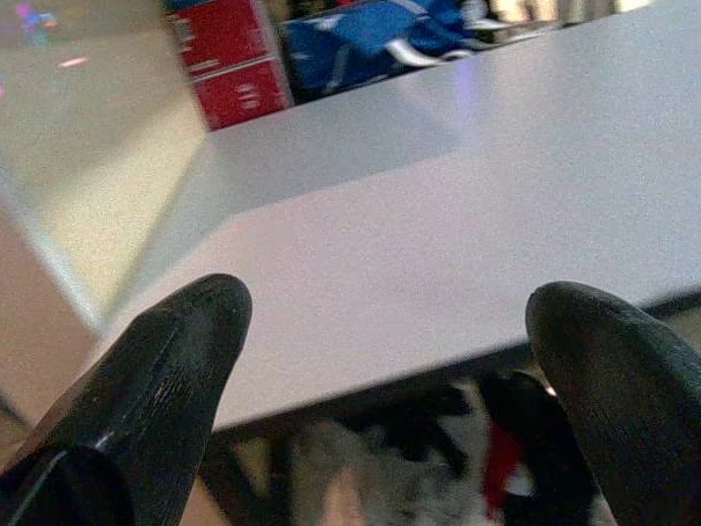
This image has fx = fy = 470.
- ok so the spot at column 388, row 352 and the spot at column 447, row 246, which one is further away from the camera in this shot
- the spot at column 447, row 246
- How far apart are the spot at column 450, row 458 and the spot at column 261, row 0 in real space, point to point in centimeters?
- around 82.9 cm
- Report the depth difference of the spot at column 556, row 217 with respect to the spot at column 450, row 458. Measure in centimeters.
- around -42.8 cm
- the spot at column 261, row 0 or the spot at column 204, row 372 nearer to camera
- the spot at column 204, row 372
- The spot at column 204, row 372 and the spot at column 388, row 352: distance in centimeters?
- around 17.2 cm
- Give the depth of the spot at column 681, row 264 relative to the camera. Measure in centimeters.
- around 23.9 cm
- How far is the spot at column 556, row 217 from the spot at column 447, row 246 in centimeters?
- around 7.3 cm
